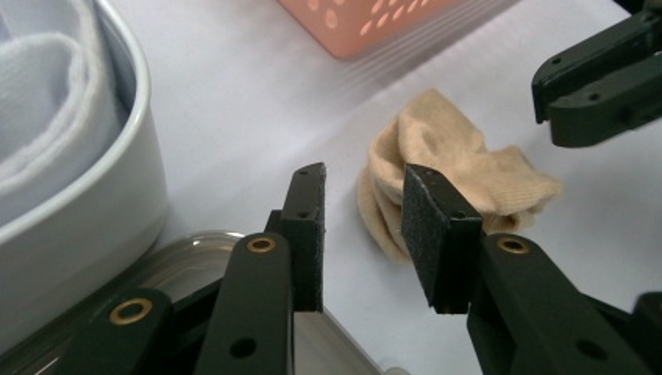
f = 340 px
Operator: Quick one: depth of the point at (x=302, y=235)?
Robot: Estimated at 2.8 inches.
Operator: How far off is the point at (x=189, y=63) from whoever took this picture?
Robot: Roughly 6.9 inches from the viewpoint.
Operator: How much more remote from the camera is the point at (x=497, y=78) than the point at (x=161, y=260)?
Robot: Around 4.4 inches, I think.
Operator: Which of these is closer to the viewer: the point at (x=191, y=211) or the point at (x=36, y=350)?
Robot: The point at (x=36, y=350).
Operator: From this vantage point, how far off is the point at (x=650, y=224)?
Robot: The camera is 8.8 inches from the point at (x=650, y=224).
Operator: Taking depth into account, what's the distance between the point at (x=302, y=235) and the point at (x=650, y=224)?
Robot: Around 10.5 inches, point to point.
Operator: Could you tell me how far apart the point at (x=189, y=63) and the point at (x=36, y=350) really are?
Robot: The distance is about 5.4 inches.
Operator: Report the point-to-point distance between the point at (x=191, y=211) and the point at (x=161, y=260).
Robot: 0.9 inches
